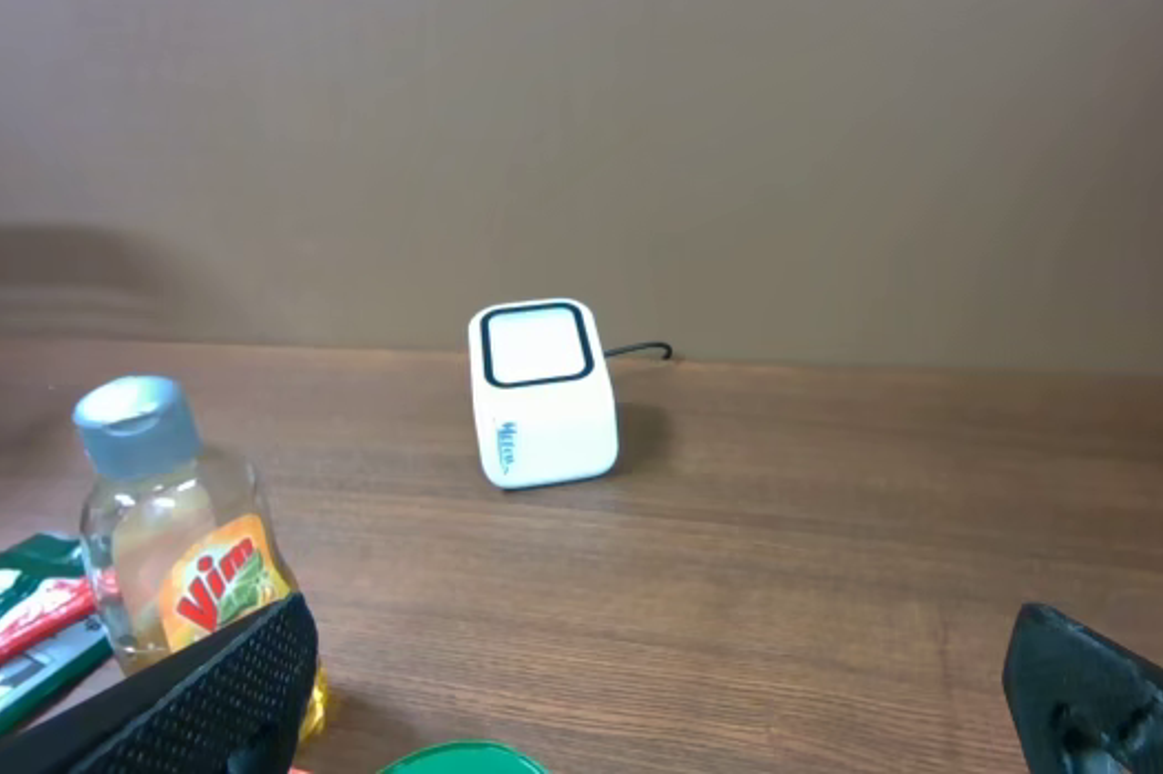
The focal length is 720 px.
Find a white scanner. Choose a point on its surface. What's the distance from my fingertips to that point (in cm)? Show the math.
Where the fingertips would meet: at (658, 637), depth: about 9.5 cm
White scanner: at (542, 390), depth: about 46.8 cm
Ahead = object depth - fingertip depth = 46.8 - 9.5 = 37.3 cm
Right of the fingertips: about -7.6 cm
Down from the fingertips: about -2.4 cm
Total distance = sqrt(ahead^2 + right^2 + down^2) = sqrt(37.3^2 + (-7.6)^2 + (-2.4)^2) = 38.1 cm
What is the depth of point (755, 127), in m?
0.559
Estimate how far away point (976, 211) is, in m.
0.559
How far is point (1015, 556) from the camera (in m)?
0.400
